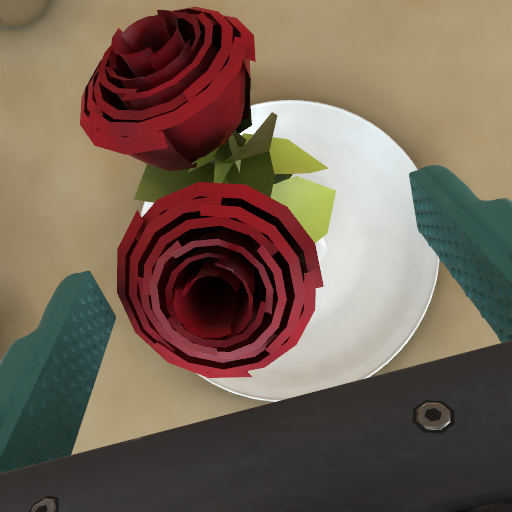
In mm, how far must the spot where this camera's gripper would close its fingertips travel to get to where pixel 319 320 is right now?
181

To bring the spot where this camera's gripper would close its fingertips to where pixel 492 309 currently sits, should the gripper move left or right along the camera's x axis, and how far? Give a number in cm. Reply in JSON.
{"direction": "right", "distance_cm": 5.2}

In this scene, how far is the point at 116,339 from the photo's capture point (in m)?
0.349

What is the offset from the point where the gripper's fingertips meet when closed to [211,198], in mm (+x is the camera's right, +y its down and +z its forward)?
(-12, -14, -13)

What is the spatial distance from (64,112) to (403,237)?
0.270 meters

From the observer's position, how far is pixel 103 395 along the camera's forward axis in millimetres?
346

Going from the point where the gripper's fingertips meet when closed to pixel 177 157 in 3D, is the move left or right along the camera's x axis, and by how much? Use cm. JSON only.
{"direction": "left", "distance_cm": 2.4}

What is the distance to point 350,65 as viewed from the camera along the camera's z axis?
34.7 centimetres

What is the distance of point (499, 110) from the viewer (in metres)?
0.327

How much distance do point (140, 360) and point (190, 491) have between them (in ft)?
0.981

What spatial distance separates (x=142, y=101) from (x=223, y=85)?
0.026m

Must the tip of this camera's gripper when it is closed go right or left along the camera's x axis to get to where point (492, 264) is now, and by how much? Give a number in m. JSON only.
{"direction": "right", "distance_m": 0.048}

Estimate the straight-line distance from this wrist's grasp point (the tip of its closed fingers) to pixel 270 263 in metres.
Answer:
0.017

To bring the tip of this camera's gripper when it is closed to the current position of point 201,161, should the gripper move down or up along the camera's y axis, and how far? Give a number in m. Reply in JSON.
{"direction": "up", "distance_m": 0.032}

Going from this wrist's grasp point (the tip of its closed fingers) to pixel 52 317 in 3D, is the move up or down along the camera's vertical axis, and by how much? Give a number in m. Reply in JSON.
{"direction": "down", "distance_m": 0.019}

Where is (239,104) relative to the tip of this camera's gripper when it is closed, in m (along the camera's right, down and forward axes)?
(-0.004, -0.048, 0.009)

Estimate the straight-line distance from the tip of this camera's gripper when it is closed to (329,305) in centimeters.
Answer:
18.1

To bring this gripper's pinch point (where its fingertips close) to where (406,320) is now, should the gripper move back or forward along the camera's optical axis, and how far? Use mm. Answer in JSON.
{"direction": "forward", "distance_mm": 151}

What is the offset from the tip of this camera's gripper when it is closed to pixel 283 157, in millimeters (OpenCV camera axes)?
(13, -40, 57)

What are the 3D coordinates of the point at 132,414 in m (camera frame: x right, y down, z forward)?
(-0.086, 0.111, 0.341)
